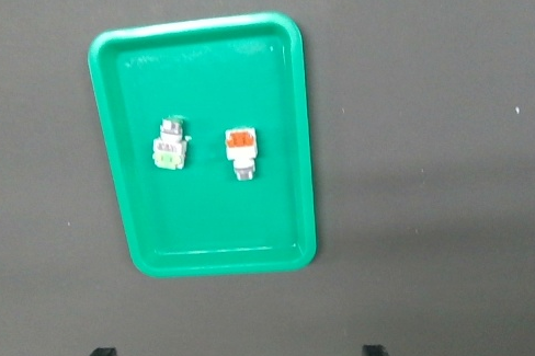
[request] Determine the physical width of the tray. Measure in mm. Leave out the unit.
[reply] 265
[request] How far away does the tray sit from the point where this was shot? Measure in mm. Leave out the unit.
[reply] 540
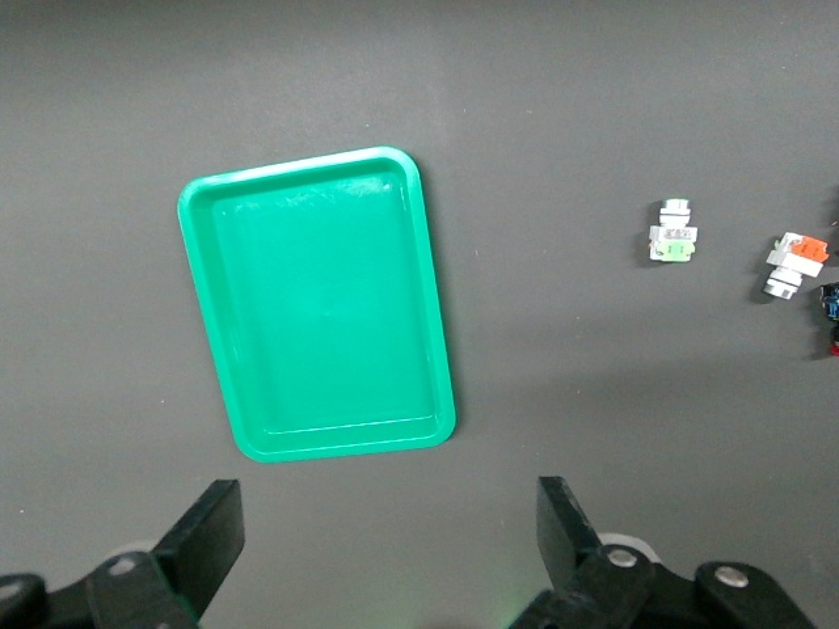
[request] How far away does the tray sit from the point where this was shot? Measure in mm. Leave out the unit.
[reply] 568
